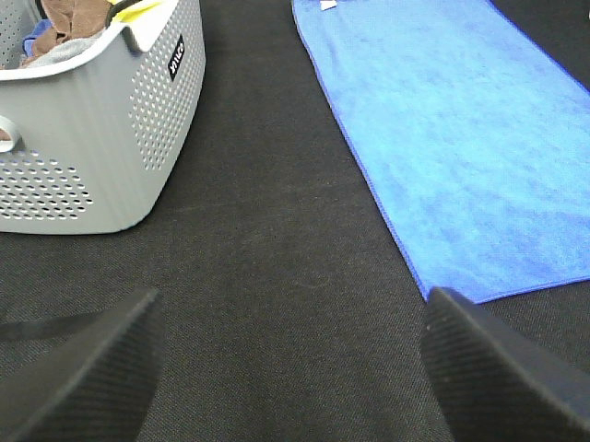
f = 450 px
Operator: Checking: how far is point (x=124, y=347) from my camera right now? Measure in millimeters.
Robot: That's 95 millimeters.
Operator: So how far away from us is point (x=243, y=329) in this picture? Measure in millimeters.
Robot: It's roughly 375 millimeters from the lens.
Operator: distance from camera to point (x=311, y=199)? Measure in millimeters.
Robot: 469 millimeters.
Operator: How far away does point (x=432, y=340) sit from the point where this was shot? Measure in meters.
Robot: It's 0.114 meters away.
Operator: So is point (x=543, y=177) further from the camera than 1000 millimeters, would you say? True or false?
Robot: False.
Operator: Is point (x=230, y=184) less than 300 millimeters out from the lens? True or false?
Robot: False.
